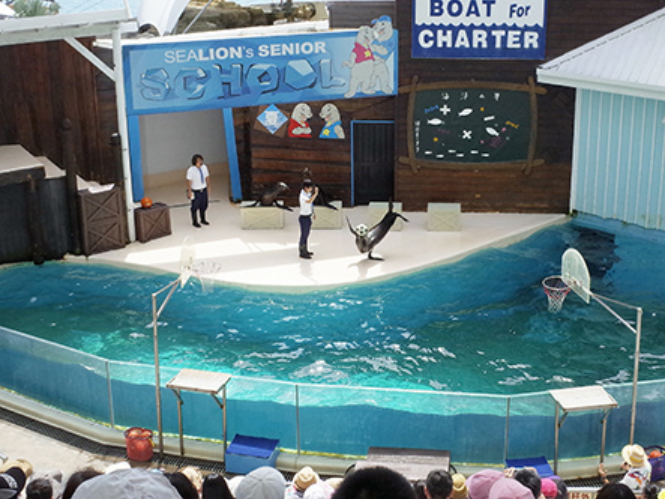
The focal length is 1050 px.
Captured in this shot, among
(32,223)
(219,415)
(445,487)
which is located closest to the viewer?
(445,487)

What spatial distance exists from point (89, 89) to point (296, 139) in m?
4.64

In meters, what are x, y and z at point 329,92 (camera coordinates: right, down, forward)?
(-0.06, -3.37, 22.45)

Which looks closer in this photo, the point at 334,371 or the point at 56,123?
the point at 334,371

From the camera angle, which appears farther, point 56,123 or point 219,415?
point 56,123

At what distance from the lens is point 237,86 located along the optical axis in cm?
2208

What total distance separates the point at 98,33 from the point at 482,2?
7811mm

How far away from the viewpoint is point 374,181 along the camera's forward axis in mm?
23590

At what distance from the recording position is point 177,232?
73.0ft

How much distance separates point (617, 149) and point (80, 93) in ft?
36.1

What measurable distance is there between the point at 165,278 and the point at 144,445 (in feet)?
21.2

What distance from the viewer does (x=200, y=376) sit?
1382 cm

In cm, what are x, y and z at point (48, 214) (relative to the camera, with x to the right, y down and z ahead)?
(-546, -69, 2040)

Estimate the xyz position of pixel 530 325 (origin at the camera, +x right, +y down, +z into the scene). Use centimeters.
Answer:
(337, 128, 1792)

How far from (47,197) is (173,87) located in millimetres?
3478

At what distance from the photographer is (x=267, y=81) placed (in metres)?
22.2

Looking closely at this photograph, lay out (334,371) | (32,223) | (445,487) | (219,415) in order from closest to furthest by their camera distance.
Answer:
(445,487)
(219,415)
(334,371)
(32,223)

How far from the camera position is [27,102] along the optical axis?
2149 cm

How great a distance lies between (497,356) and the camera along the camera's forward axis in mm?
16723

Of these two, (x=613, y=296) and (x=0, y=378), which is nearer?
(x=0, y=378)

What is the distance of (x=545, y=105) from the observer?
2213 centimetres

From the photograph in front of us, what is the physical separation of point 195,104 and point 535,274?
309 inches

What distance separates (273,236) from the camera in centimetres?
2195
